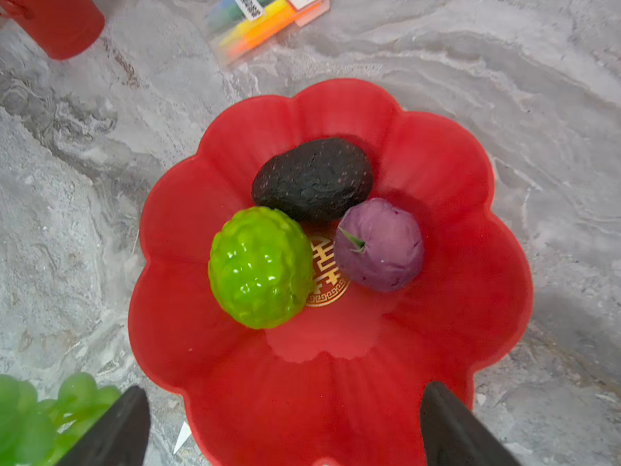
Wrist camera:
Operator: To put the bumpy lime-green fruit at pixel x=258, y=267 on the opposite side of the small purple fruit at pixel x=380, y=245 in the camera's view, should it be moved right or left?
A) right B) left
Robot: A)
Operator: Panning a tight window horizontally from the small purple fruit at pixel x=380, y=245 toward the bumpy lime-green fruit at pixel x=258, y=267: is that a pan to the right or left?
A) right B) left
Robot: B)
